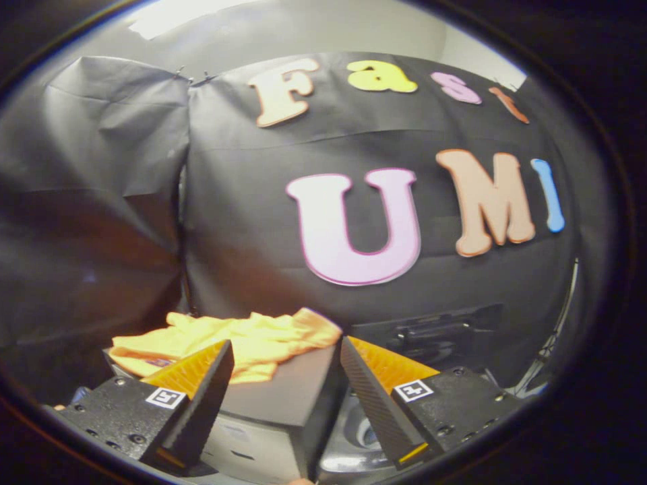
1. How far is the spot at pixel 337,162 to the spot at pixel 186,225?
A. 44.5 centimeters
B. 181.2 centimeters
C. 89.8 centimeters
A
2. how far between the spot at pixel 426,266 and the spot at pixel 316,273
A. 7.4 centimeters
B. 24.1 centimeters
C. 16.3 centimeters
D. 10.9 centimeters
B
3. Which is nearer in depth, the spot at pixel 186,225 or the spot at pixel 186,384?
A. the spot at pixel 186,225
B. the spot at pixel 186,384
B
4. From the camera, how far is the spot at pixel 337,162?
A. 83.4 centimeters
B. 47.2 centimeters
B
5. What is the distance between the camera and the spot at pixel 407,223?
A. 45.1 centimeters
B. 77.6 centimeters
A
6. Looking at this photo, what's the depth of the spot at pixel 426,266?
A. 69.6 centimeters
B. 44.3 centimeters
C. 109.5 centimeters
B
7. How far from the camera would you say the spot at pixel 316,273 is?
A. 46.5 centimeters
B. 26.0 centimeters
A
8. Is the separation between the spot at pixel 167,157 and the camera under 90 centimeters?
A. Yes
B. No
A
